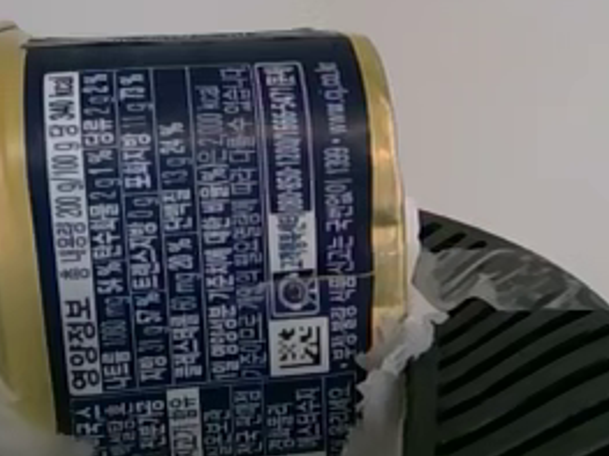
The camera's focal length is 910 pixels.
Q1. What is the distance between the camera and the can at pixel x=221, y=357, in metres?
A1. Roughly 0.099 metres.

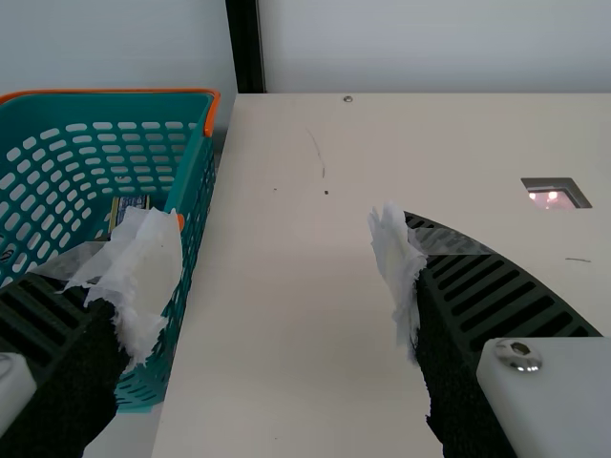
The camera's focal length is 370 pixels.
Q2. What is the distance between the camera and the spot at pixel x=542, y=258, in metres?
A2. Roughly 0.356 metres.

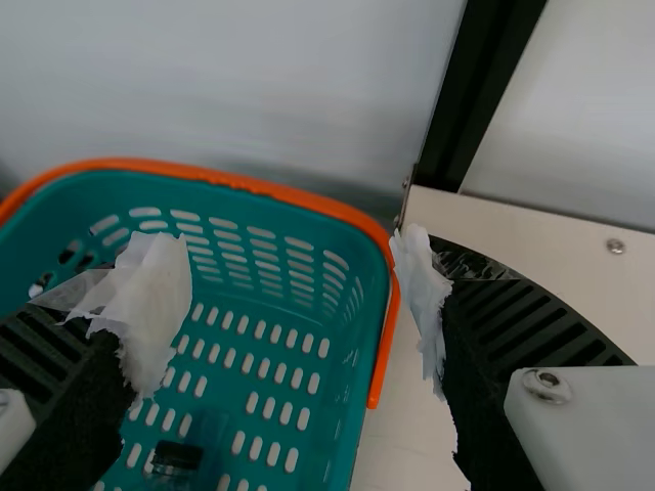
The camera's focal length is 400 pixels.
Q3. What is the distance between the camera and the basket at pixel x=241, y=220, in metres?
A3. Roughly 0.305 metres.

